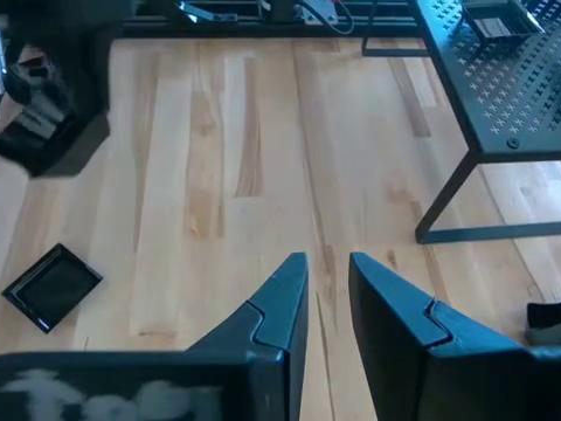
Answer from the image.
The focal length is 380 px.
How far off is the point at column 237, row 294 from whoever took this picture?
Answer:
approx. 36.8 cm
Tell me if the point at column 140, row 126 is beyond 110 cm from the camera. (Y/N)
Answer:
N
Where along the depth axis is the point at column 165, row 122, counting from the camera?
Answer:
approx. 47.6 cm
20 cm — is the point at column 312, row 315 closer than that to the camera? (Y/N)
Answer:
N
Is the point at column 406, row 213 at less than 60 cm from the camera? (Y/N)
Answer:
Y
How far away does the point at column 422, row 377 sit from the point where this was shot?
Answer:
approx. 6.0 cm
What distance separates the point at column 140, row 126 from the point at column 422, row 377?
Answer:
approx. 47.1 cm
